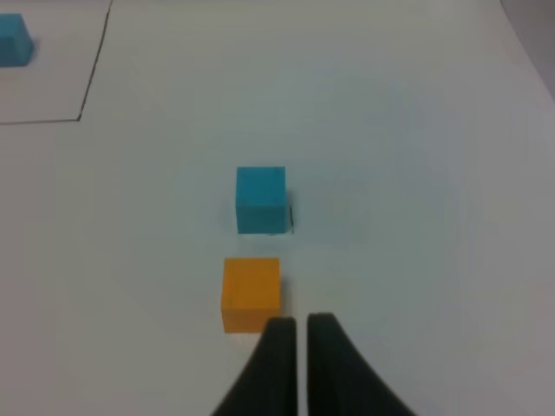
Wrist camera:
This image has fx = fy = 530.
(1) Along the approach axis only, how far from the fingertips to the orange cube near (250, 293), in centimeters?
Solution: The orange cube near (250, 293) is 21.6 centimeters ahead.
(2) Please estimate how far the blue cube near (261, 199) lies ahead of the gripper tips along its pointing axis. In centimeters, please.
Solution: Approximately 28.8 centimeters.
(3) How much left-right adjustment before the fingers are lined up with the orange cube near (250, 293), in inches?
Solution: Roughly 0.6 inches to the left for the orange cube near (250, 293).
